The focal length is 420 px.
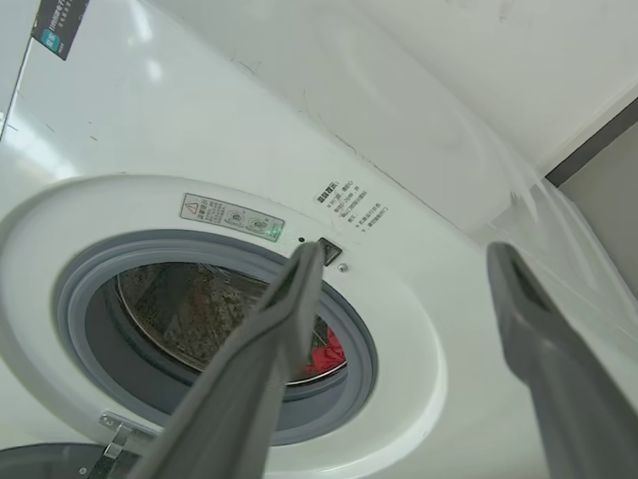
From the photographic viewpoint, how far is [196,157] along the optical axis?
0.318 m

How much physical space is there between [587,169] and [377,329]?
717mm

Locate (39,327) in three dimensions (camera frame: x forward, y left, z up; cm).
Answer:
(50.8, 29.8, -9.5)

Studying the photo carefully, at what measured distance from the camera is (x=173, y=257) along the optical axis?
404 mm

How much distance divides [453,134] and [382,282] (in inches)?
9.89

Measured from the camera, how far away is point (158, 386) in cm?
59.2

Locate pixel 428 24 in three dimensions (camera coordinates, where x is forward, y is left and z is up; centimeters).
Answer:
(76.5, -20.4, 41.0)

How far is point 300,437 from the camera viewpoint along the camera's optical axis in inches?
22.14

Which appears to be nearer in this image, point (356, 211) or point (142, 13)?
point (142, 13)

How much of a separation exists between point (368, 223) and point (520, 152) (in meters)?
0.700

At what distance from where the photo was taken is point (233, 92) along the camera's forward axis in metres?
0.284

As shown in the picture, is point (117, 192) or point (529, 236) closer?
point (117, 192)

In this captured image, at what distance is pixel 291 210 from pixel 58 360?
1.221 ft

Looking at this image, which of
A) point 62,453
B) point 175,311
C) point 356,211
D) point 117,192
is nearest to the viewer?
point 356,211

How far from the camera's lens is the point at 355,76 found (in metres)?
0.410

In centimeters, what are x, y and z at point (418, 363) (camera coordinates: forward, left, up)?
(44.1, -10.5, -13.2)

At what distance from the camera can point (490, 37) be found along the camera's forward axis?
2.461ft

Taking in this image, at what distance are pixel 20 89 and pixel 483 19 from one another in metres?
0.726

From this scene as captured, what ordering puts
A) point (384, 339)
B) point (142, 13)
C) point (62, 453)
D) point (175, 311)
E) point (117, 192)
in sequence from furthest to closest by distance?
point (175, 311) → point (62, 453) → point (384, 339) → point (117, 192) → point (142, 13)

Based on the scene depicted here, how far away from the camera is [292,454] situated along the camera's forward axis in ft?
1.949

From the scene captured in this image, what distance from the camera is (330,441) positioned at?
0.562 m

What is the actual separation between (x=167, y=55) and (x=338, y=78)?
0.491ft

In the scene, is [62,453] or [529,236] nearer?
[529,236]
